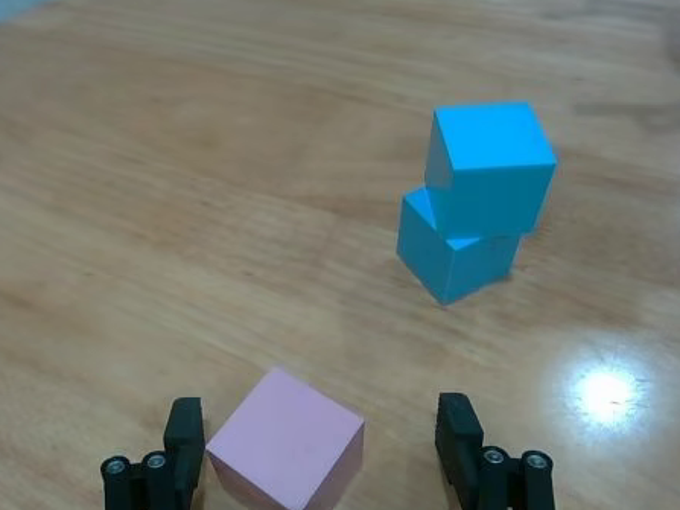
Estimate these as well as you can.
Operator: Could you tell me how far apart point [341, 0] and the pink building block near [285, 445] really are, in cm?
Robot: Straight line: 29.7 cm.
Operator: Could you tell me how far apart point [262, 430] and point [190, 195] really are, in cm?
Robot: Straight line: 13.3 cm.
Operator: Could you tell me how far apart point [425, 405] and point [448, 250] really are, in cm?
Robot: Straight line: 5.0 cm.
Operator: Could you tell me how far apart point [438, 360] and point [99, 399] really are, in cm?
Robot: Straight line: 11.4 cm.
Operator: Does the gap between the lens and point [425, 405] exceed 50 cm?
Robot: No.
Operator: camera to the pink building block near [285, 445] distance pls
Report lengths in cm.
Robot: Around 15.2 cm.
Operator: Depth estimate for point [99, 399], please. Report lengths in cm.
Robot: Roughly 19.2 cm from the viewpoint.
